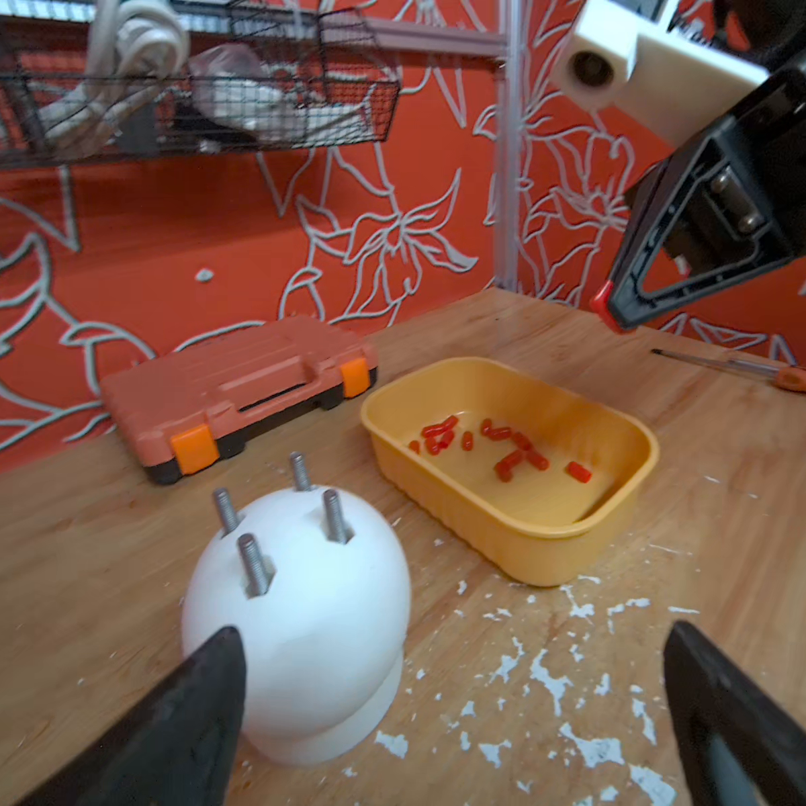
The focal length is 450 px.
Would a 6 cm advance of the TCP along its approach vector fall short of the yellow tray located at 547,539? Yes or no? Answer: Yes
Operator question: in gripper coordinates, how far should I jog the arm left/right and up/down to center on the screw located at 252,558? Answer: Left 3.4 in; down 2.4 in
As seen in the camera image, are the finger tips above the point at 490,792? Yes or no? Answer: Yes
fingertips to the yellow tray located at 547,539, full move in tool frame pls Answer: Right 2.4 in; down 4.6 in; forward 6.0 in
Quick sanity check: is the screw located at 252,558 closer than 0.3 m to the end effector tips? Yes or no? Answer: Yes
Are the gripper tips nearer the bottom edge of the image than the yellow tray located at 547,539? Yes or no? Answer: Yes
